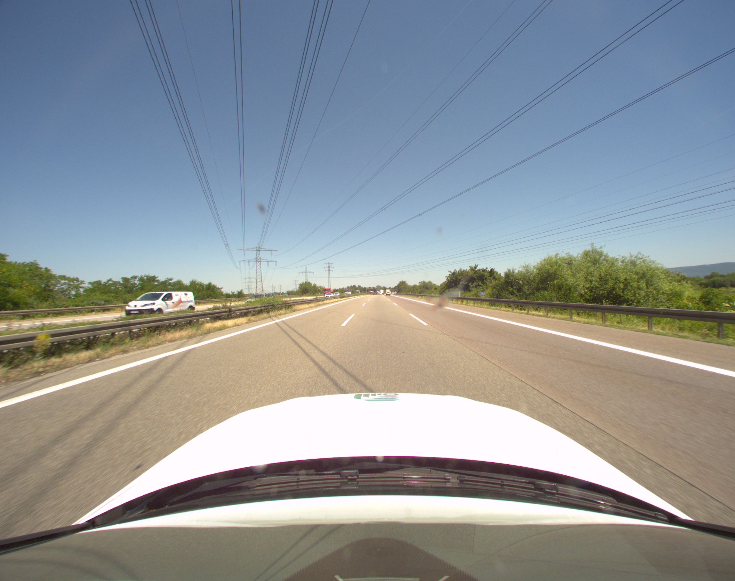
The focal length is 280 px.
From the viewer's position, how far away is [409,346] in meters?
7.61

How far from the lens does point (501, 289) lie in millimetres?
29722

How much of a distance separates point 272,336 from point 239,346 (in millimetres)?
1879

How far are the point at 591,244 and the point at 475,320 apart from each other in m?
18.5

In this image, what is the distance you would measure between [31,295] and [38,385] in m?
33.4

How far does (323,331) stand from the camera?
426 inches

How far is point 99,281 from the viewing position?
107 feet

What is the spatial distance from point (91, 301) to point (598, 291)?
45.4 meters

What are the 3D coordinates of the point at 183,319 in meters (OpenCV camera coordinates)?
(-7.64, 1.21, 11.10)

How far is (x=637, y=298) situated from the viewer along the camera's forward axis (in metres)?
19.1

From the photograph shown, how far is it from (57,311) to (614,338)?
3591 centimetres

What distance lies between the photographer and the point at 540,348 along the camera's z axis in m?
6.98

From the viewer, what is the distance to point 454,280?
47.9 meters

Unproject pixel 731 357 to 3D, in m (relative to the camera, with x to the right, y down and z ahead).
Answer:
(7.62, 1.43, 5.84)

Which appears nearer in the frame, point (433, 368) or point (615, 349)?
point (433, 368)

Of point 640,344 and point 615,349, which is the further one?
point 640,344

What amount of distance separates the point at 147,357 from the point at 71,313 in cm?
3018

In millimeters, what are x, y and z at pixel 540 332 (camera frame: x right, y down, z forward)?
(5846, 1509, 9585)

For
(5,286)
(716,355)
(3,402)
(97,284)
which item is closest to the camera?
(3,402)

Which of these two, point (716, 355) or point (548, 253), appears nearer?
point (716, 355)

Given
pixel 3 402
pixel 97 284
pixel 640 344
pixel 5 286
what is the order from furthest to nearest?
pixel 97 284 > pixel 5 286 > pixel 640 344 > pixel 3 402

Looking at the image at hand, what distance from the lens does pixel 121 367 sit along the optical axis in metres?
5.91

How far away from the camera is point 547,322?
41.2ft
